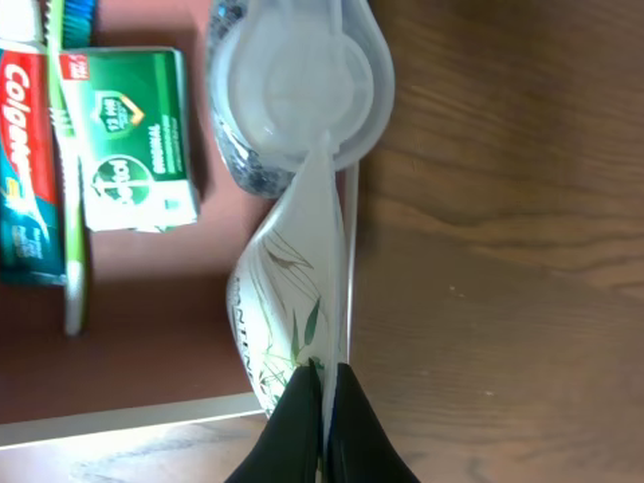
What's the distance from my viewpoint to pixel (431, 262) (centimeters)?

~30.7 centimeters.

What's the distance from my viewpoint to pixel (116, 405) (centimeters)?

~20.4 centimeters.

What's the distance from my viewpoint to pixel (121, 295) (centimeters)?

~26.3 centimeters.

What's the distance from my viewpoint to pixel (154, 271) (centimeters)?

~26.3 centimeters.

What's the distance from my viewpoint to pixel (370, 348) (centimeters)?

~32.1 centimeters.

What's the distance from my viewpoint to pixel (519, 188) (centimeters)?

~30.2 centimeters.

